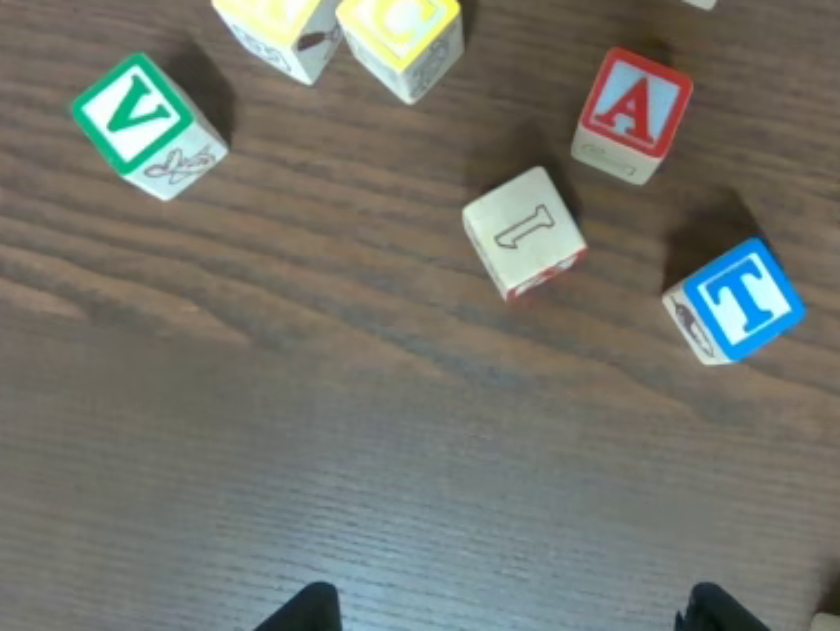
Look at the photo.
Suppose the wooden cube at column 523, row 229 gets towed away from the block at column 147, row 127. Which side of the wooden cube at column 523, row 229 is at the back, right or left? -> Left.
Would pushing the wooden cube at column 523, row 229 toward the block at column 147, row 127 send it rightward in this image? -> No.
